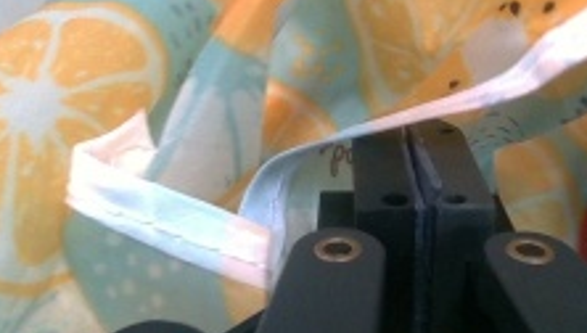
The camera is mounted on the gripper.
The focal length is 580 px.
Of the spot at pixel (360, 194) and the spot at pixel (286, 329), the lower depth value goes to the spot at pixel (286, 329).
Looking through the camera, the spot at pixel (294, 270) is about 2.8 inches away.
The spot at pixel (511, 268) appears at a camera distance of 2.6 inches.
